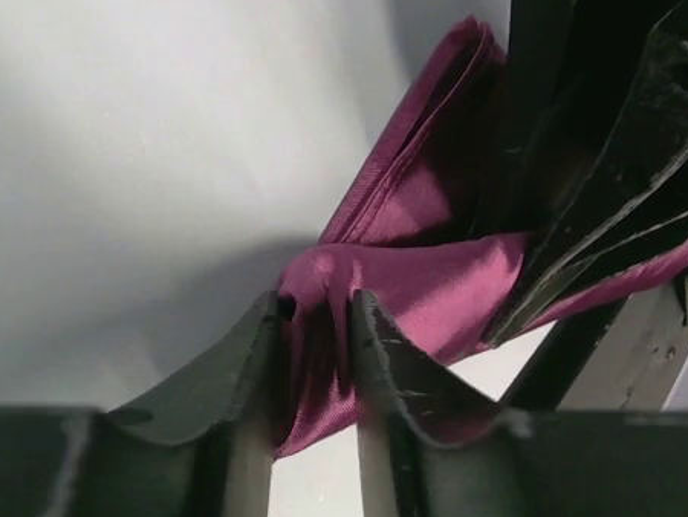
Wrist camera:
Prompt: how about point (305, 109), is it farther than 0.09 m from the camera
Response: Yes

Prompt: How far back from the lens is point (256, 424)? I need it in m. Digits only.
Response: 0.102

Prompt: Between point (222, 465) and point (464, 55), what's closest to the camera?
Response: point (222, 465)

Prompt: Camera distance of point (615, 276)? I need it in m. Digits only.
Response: 0.201

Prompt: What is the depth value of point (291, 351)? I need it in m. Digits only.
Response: 0.142

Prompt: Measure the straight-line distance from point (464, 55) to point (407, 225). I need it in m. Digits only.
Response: 0.061

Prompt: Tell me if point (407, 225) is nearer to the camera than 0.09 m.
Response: No

